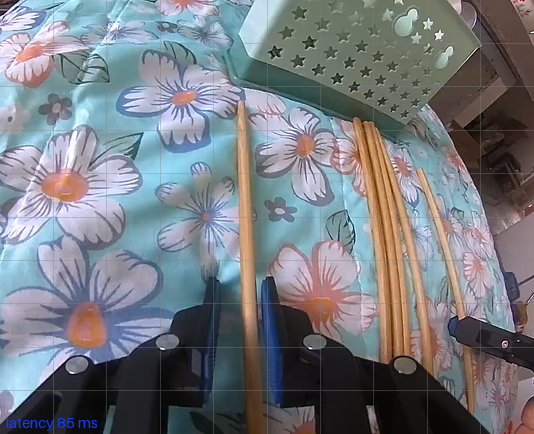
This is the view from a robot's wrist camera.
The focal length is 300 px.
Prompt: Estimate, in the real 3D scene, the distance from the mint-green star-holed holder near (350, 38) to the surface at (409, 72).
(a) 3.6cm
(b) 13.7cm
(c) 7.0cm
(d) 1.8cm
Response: (c)

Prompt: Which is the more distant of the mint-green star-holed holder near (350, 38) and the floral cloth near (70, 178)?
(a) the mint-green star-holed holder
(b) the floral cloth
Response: (a)

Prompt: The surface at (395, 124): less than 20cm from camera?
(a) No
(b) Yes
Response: (a)

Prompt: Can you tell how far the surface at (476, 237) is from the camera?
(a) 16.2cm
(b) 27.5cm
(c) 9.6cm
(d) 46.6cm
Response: (b)

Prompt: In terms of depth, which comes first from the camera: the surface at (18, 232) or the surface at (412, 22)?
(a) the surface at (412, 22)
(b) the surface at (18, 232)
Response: (b)

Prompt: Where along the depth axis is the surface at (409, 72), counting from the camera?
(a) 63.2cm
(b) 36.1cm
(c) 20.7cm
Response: (c)

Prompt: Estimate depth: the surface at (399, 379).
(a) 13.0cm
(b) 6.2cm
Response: (b)

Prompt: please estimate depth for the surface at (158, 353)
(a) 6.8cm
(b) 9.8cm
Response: (a)

